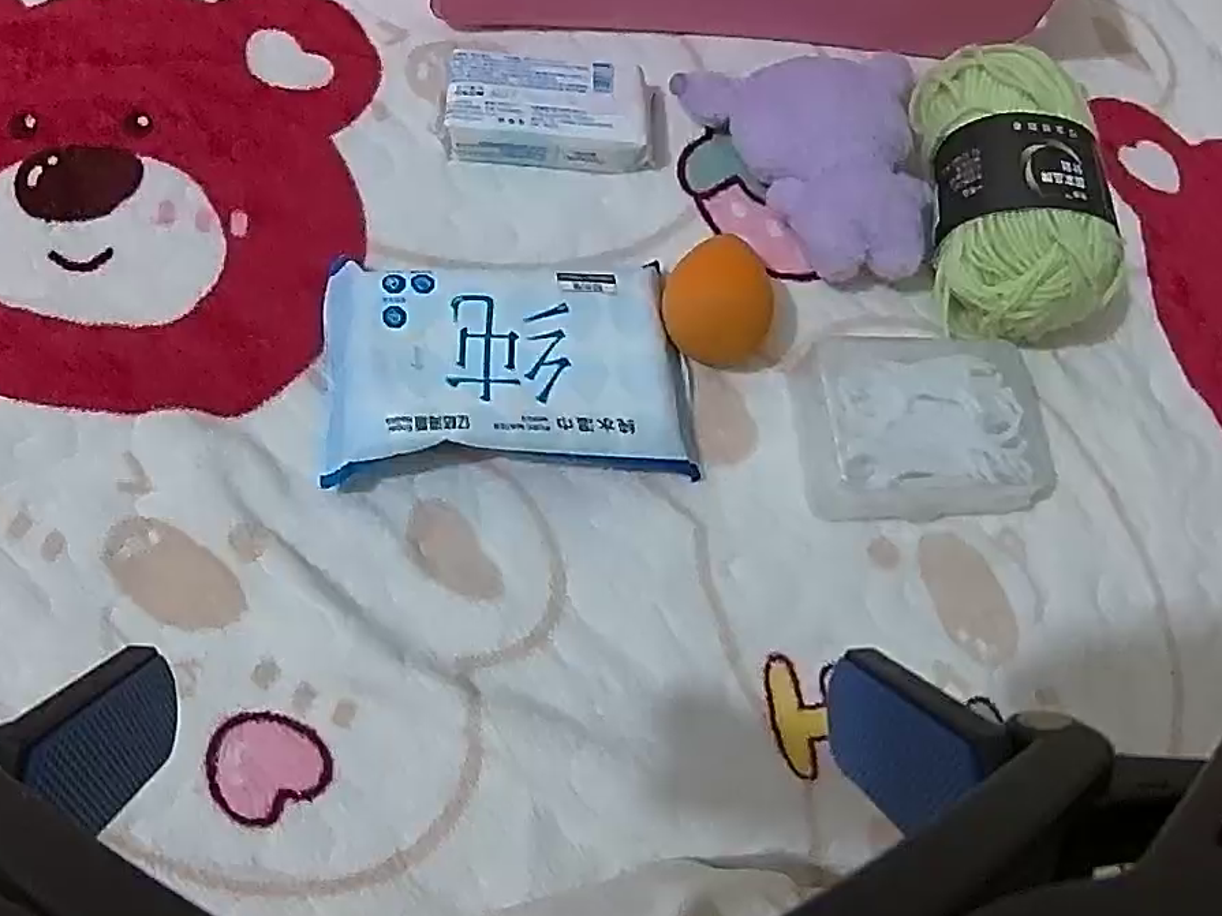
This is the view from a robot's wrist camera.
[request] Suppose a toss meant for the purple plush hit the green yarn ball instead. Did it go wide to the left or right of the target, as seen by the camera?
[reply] right
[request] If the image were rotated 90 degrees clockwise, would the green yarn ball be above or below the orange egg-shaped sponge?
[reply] below
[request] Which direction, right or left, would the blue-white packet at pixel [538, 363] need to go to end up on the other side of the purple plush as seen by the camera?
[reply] right
